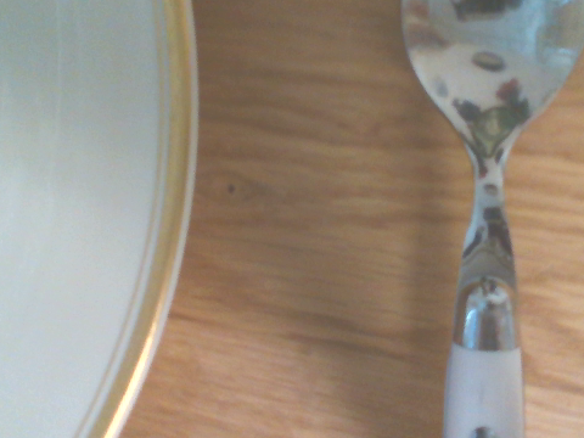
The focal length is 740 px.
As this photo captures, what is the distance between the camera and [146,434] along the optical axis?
0.572 feet

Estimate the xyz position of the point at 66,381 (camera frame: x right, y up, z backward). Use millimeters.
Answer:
(-43, -31, -145)

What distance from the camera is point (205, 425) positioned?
172 millimetres

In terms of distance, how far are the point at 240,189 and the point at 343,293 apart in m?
0.033

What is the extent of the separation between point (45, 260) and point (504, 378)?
0.293 feet

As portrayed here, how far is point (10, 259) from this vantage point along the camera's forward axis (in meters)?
0.148

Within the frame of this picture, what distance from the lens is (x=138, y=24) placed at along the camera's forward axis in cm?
13.4

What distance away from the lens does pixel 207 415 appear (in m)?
0.172

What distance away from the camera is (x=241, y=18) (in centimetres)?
16.0

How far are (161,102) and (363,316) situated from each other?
66 mm

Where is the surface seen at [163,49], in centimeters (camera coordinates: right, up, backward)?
(-2.3, 3.1, -13.3)

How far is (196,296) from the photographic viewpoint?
0.556ft

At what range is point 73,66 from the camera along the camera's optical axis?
5.48 inches
